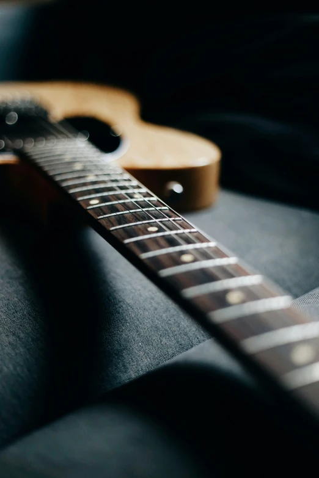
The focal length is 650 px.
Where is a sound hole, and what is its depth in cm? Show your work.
Pixel: (97, 132)
Opposite edges: (65, 118), (119, 146)
Span in pixels = √((119 − 65)² + (146 − 118)²) = 61 px
True span ≈ 9.5 cm
Depth = focal length × true span / span in pixels = 650 × 9.5 / 61 = 101.2 cm
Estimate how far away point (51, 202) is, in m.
0.807
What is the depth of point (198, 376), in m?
0.590
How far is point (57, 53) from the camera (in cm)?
128.1
